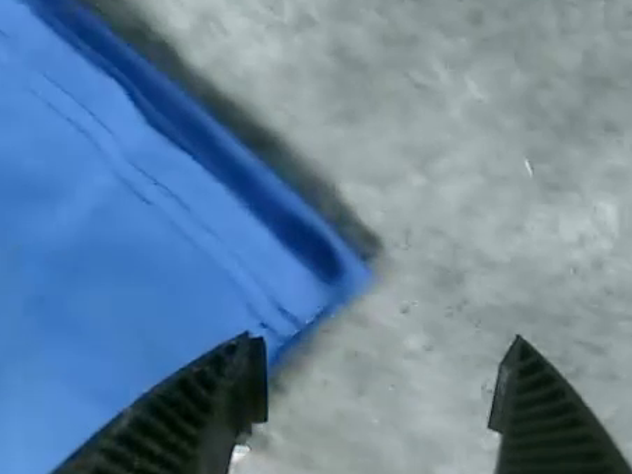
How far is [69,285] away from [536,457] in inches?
5.37

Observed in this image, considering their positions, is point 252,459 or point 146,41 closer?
point 146,41

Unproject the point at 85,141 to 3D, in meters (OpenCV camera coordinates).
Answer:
(-0.060, -0.025, 0.167)

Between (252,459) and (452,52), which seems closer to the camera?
(452,52)

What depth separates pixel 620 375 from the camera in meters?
0.16

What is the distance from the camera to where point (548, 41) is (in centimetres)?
14.0

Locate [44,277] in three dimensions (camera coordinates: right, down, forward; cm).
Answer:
(-7.8, 1.2, 18.2)

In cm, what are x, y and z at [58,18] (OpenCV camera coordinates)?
(-6.4, -5.4, 16.0)

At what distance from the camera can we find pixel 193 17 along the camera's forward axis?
157mm

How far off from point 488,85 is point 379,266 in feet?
0.17

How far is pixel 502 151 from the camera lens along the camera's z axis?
5.89 inches

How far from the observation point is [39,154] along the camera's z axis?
0.17 metres

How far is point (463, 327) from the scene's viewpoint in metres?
0.17

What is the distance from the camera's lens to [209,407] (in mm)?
109

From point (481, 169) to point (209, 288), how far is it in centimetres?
7.8

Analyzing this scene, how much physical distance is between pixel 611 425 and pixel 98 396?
0.14m

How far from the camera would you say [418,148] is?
154mm

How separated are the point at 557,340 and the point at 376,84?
0.08 metres

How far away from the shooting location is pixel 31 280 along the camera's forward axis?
18.2 centimetres
